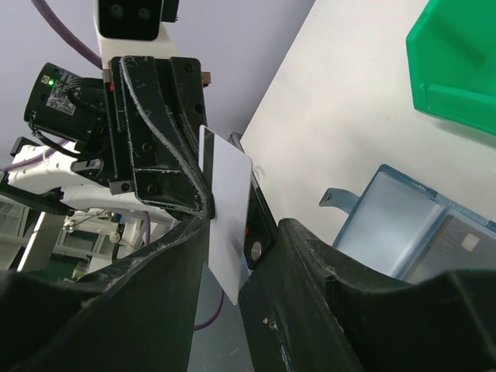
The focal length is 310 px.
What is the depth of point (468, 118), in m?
0.22
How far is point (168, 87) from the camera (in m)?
0.21
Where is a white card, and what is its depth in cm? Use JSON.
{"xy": [229, 225], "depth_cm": 15.6}
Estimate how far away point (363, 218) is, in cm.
29.3
